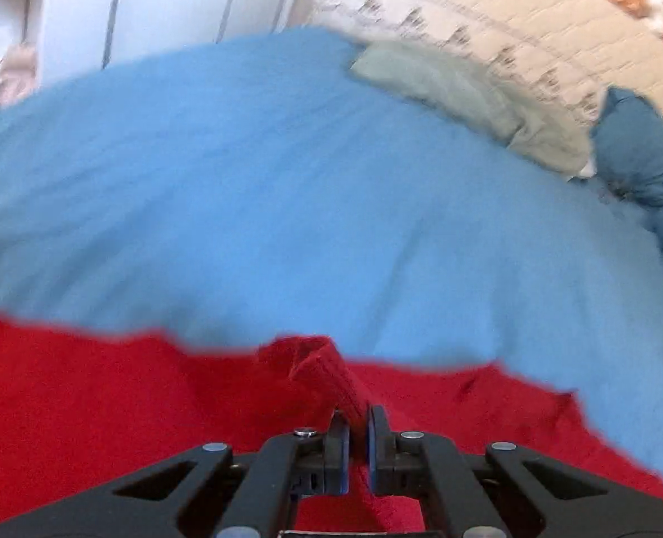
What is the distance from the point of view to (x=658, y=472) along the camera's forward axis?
26.9cm

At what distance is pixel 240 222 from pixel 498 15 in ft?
3.78

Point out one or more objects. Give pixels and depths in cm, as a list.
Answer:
- beige quilted headboard [563,47]: 99.5 cm
- blue bed sheet [255,187]: 41.6 cm
- red garment [87,399]: 19.9 cm
- teal pillow [641,153]: 92.3 cm
- grey-green cloth [451,91]: 87.9 cm

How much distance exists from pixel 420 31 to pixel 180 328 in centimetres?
122.7

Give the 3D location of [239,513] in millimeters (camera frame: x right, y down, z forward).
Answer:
(-17, 43, 64)

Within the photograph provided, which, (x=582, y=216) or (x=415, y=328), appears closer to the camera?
(x=415, y=328)

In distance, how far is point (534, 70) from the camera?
1.06 m

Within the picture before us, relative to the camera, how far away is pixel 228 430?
20.6 cm

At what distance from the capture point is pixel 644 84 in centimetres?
93.7

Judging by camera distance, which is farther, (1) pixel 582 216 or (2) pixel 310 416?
(1) pixel 582 216

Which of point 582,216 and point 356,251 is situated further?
point 582,216

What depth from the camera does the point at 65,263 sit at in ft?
0.89

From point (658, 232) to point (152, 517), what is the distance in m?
1.13

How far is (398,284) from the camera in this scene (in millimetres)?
363

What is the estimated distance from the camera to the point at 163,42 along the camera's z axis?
0.89m

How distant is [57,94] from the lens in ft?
1.46

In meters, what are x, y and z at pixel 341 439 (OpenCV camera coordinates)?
(0.002, 0.047, 0.109)

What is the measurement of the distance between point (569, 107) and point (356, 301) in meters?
1.15
